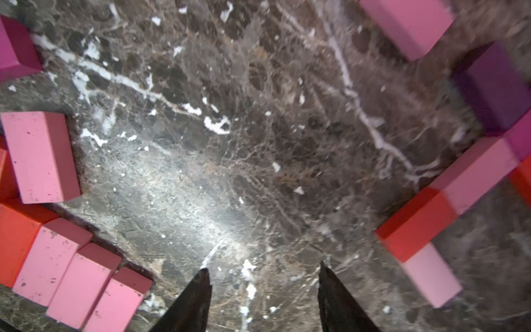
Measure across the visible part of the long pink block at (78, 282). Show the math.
Physical span ≈ 3.1 cm
Edges: (64, 275), (100, 295)
Span in pixels = √((100 − 64)² + (295 − 275)²) = 41 px
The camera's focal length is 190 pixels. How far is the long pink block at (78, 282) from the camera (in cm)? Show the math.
Depth = focal length × physical span / span in pixels = 190 × 3.1 / 41 = 14.4 cm
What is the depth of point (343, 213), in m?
0.17
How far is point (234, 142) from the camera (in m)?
0.15
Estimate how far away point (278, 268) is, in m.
0.17
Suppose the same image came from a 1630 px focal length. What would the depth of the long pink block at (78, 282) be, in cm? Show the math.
Depth = focal length × physical span / span in pixels = 1630 × 3.1 / 41 = 123.2 cm
